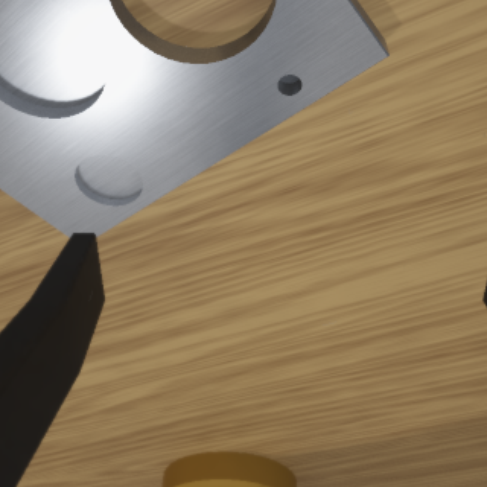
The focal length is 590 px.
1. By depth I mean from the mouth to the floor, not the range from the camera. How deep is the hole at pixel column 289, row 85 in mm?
7 mm
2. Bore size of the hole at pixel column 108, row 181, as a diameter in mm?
23 mm
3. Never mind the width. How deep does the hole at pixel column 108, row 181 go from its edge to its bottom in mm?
3 mm
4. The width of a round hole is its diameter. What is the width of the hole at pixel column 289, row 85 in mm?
7 mm
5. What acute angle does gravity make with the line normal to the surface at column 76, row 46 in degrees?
0°
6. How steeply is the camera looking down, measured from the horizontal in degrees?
43°
